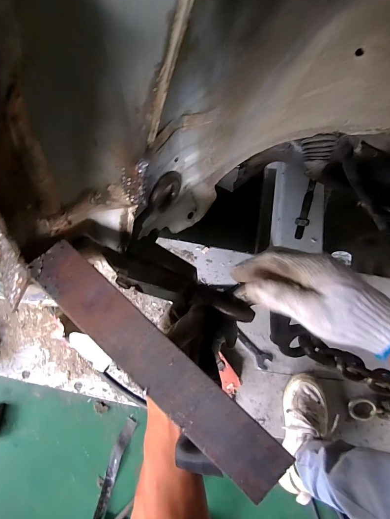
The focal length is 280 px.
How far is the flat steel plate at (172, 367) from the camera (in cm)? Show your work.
Endpoints: (46, 252), (276, 484)
Actual span: about 28.3 cm
Apparent span = sqrt((276 - 46)^2 + (484 - 252)^2) = 327 px
Distance = focal length * actual span / apparent span = 280 * 28.3 / 327 = 24.2 cm
